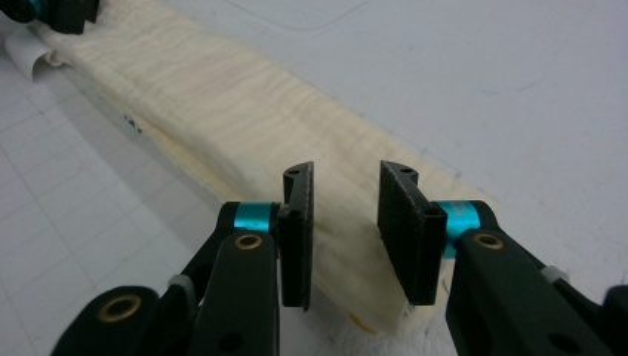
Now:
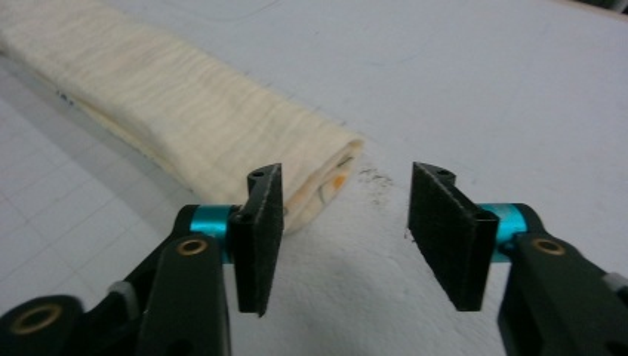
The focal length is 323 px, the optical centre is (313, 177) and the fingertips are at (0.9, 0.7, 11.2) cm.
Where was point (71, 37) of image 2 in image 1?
[142, 50]
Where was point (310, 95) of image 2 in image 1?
[412, 132]
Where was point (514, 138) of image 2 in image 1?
out of view
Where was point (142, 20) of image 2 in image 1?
[214, 28]
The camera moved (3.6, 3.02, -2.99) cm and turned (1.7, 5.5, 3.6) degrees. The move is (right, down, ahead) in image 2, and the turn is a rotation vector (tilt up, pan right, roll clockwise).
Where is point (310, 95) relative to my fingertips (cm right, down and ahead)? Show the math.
In image 1: (412, 132)
Lens distortion: small
Without the rotation = (412, 132) rotated by (-1.7, -5.5, -3.6) degrees = (376, 138)
Shift in x = 376 − 310 = 66 px
Pixels from centre = 376 − 313 = 63 px
Depth = (focal length × move right − pixels from centre × move ahead) / shift = (323 × 3.6 − 63 × (-2.99)) / 66 = (1162.8 − (-188.37)) / 66 = 1351.17 / 66 = 20.5 cm
Right of the camera = (x − centre x) × depth / focal length = (310 − 313) × 20.5 / 323 = -0.2 cm
Down from the camera = (y − centre y) × depth / focal length = (95 − 177) × 20.5 / 323 = -5.2 cm
Offset = (right, down, depth) − fingertips = (-0.2, -5.2, 20.5) − (0.9, 0.7, 11.2) = (-1.1, -5.9, 9.3) cm
Between the fingers? no
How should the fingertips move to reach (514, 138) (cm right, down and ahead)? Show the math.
In image 1: out of view, so can't triangulate
Depth by eye ≈ 18.5 cm
Right of the camera = (x − centre x) × depth / focal length = (514 − 313) × 18.5 / 323 = 11.5 cm
Down from the camera = (y − centre y) × depth / focal length = (138 − 177) × 18.5 / 323 = -2.2 cm
Offset = (right, down, depth) − fingertips = (11.5, -2.2, 18.5) − (0.9, 0.7, 11.2) = (10.6, -2.9, 7.3) cm
Between the fingers? no
